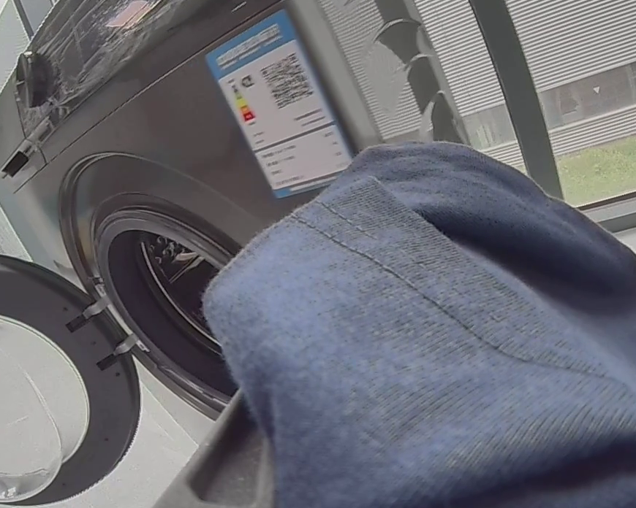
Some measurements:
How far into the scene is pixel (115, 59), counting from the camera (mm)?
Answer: The estimated depth of pixel (115, 59) from the camera is 236 millimeters.
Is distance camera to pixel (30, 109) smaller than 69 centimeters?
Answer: Yes
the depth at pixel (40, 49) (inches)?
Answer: Measured from the camera, pixel (40, 49) is 11.0 inches away.
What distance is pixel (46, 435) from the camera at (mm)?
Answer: In camera coordinates, pixel (46, 435) has a depth of 442 millimeters.
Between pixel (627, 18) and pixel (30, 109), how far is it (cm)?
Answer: The distance separating pixel (30, 109) and pixel (627, 18) is roughly 113.9 centimeters.
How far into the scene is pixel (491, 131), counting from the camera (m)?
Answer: From the viewpoint of this photo, pixel (491, 131) is 0.851 meters away.
